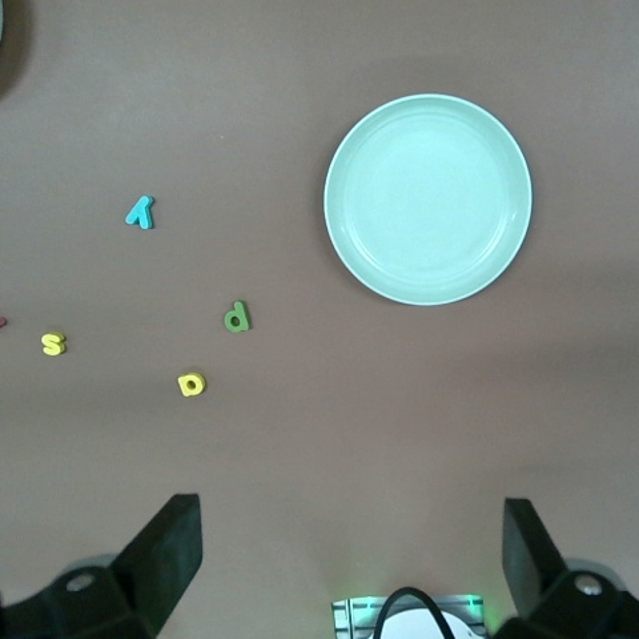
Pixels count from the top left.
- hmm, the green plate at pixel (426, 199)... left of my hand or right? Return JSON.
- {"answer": "right"}
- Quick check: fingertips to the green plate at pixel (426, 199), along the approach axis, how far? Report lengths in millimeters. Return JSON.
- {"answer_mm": 367}
